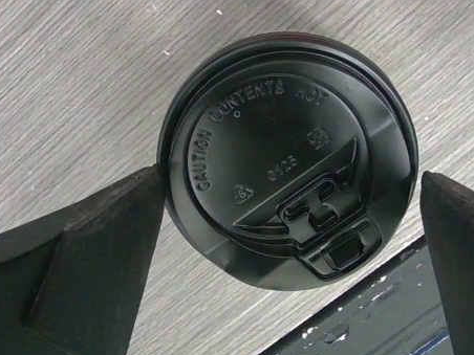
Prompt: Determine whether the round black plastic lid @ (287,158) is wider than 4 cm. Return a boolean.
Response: true

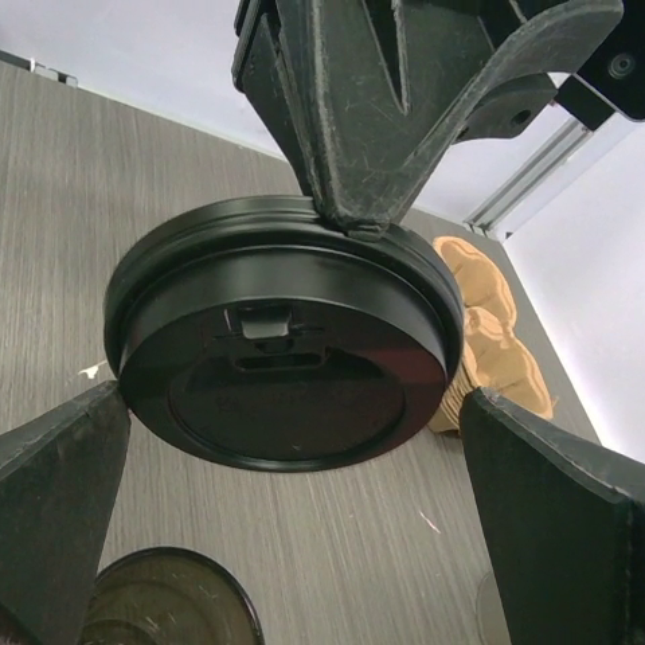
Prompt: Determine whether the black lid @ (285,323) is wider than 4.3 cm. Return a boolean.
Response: true

